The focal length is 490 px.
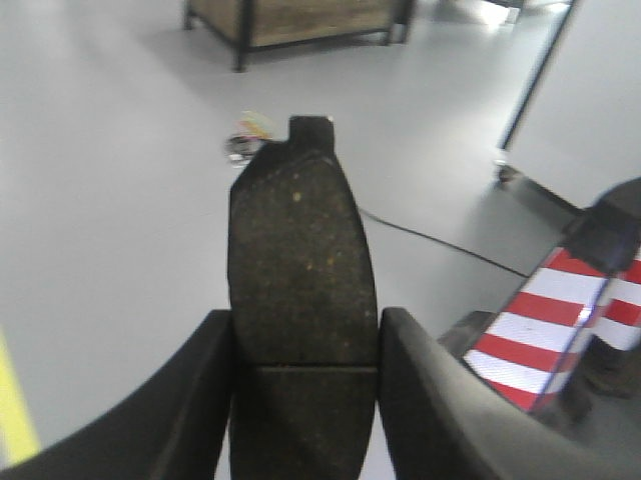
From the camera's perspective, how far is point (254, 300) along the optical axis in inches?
5.36

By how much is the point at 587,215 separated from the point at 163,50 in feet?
8.021

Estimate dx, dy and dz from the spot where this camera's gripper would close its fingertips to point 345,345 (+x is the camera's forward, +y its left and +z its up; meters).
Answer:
(0.007, -0.009, -0.003)

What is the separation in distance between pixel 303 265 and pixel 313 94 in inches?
98.73

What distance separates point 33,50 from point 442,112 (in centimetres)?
214.5

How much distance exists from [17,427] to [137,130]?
130.7 centimetres

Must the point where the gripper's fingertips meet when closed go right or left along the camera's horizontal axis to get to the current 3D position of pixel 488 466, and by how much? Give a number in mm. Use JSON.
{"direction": "right", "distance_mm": 22}

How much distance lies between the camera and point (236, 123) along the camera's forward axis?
88.37 inches

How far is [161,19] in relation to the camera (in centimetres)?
311.7

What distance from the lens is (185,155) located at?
1.997 m

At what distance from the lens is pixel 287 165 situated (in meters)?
0.181

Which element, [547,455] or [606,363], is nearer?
[547,455]

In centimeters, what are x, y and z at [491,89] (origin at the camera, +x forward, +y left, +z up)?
(284.6, -105.5, 74.2)

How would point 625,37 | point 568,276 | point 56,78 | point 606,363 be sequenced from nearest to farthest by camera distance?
point 568,276, point 606,363, point 625,37, point 56,78

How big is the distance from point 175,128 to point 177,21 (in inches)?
52.08

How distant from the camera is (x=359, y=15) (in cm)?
293.7

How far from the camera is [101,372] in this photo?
1229 millimetres

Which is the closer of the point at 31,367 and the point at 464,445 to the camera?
the point at 464,445

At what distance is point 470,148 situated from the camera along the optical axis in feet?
7.527

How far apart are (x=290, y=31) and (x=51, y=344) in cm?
206.0

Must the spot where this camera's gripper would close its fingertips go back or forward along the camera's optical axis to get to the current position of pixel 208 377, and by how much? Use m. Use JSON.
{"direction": "back", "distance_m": 0.034}

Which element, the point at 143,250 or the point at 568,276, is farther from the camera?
the point at 143,250

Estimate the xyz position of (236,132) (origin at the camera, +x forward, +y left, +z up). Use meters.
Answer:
(2.173, 0.311, 0.379)

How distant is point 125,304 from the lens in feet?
4.573

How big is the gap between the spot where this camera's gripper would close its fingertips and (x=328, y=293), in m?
0.017

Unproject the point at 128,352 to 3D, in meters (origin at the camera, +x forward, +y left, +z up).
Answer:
(1.280, 0.460, -0.347)

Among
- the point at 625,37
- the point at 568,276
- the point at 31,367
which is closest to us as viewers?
the point at 568,276
